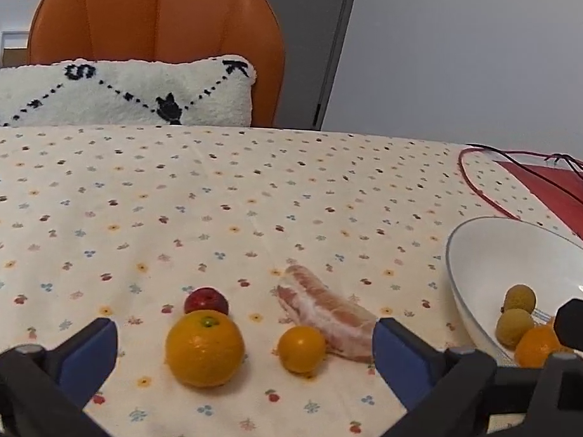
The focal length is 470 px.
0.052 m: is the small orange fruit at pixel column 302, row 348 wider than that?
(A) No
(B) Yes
A
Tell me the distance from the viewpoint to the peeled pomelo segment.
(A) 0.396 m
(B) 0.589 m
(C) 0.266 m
C
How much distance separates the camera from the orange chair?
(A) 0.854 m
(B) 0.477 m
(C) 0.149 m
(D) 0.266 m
A
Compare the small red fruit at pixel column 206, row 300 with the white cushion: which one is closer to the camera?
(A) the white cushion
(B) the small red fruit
B
